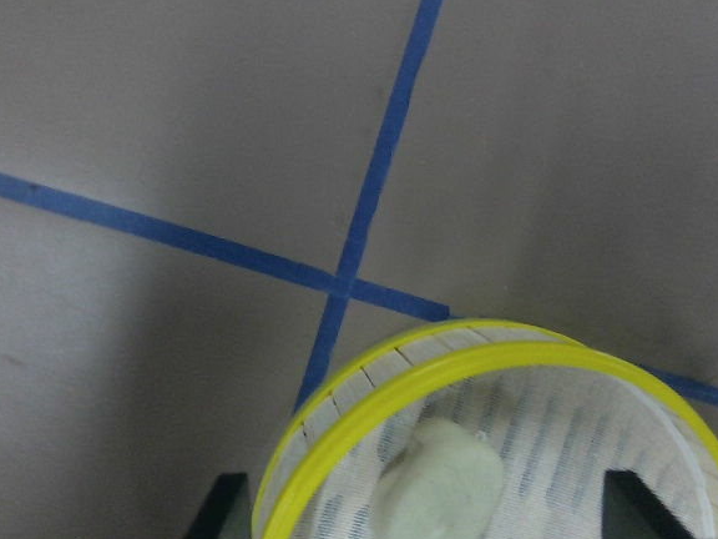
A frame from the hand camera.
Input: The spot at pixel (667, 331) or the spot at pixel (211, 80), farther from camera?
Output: The spot at pixel (667, 331)
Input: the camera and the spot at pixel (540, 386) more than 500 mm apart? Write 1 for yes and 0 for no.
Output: 0
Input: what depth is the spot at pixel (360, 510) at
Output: 259 mm
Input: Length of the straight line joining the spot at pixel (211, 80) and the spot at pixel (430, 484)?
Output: 207 mm
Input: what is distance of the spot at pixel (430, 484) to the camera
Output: 261 mm
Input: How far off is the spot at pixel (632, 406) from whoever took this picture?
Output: 265 mm
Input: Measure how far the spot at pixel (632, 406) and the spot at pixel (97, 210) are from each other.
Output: 260 mm
